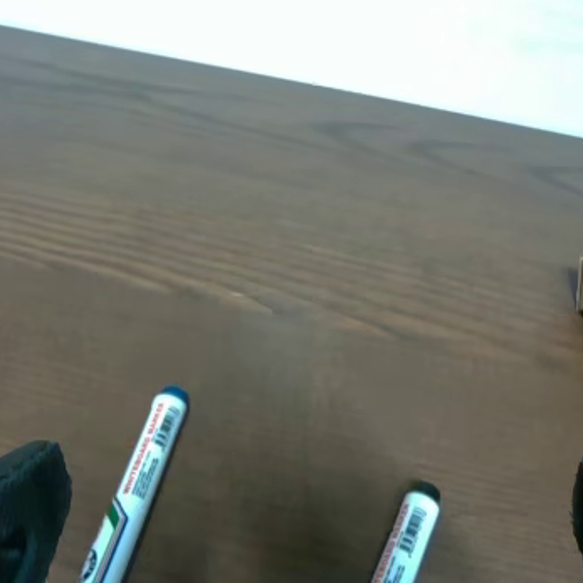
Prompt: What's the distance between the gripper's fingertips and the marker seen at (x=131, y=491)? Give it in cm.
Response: 15.3

